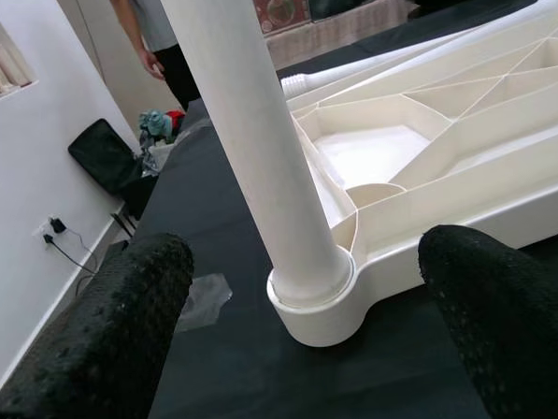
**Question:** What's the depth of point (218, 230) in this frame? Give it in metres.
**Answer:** 0.370 m.

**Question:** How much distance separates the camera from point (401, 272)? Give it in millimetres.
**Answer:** Close to 220 mm.

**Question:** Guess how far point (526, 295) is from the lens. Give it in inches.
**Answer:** I'd estimate 2.5 in.

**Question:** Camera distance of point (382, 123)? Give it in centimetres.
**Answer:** I'd estimate 42.1 cm.

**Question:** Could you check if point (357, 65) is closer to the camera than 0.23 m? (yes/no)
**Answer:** No

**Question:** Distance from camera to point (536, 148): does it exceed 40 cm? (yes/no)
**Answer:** No

